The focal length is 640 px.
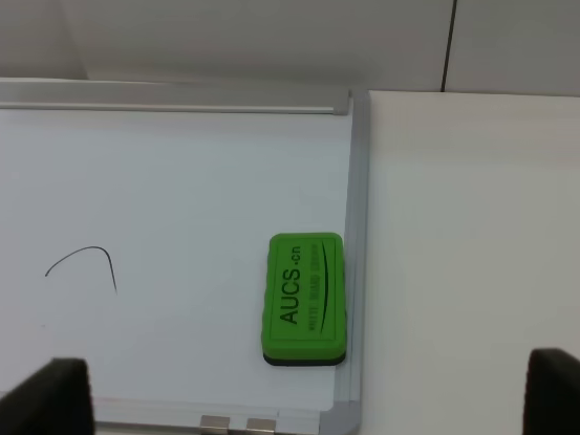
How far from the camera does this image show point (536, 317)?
0.476 metres

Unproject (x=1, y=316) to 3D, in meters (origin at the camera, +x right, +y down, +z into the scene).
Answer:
(-0.222, 0.076, 0.497)

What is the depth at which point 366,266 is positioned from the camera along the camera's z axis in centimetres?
51.6

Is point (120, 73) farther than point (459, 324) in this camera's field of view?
Yes

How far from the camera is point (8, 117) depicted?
673 mm

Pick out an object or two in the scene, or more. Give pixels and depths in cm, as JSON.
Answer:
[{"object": "eraser", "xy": [306, 299], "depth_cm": 46.5}]

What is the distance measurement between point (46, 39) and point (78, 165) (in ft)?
0.595

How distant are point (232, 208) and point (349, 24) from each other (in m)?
0.233

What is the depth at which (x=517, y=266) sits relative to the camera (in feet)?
1.672

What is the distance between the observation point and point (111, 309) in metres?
0.496

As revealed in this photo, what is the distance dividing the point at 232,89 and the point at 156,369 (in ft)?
1.127

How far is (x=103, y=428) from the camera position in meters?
0.428

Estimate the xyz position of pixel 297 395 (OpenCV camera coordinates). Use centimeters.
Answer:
(0.5, 12.2, 43.6)

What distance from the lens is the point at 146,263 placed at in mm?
526

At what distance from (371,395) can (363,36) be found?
1.246ft

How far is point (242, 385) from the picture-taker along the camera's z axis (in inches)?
17.47

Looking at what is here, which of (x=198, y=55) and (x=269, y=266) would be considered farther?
(x=198, y=55)
